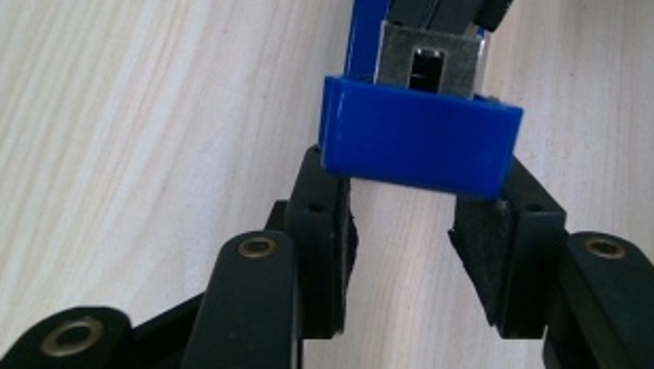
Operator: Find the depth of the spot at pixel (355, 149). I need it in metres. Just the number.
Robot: 0.080
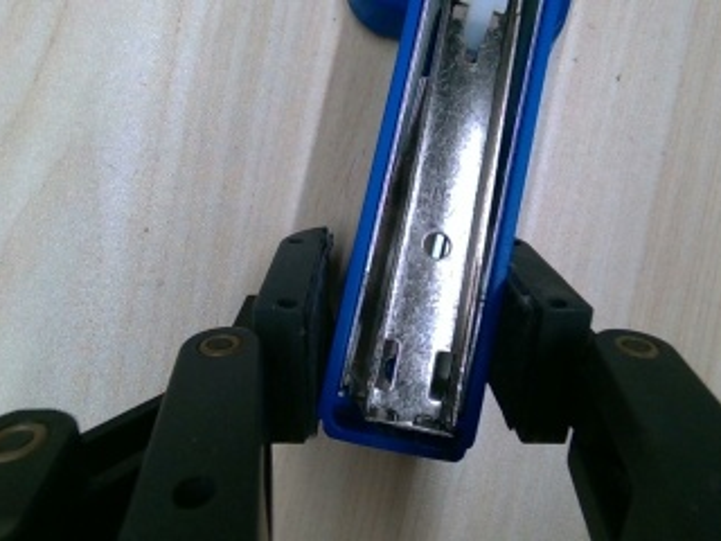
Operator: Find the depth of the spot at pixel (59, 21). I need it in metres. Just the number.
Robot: 0.108
